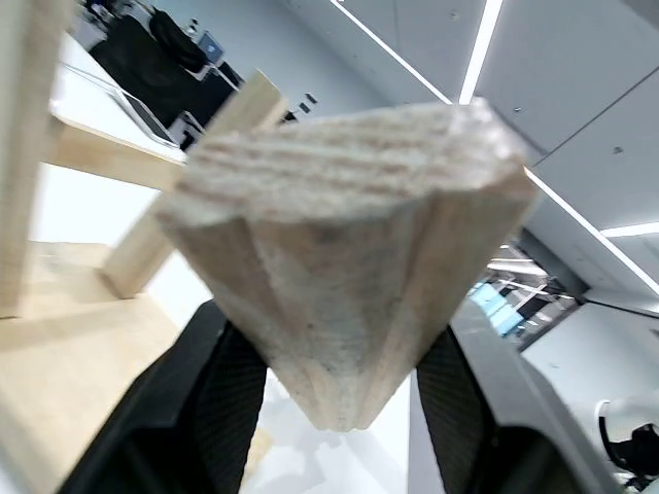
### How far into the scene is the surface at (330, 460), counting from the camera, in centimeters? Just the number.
33.7

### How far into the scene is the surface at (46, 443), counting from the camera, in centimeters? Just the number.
15.7

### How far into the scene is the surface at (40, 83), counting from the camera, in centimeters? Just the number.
12.6

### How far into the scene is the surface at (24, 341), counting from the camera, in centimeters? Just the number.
18.2

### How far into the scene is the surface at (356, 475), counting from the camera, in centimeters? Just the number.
35.2

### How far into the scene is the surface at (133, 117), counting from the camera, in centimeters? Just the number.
69.9

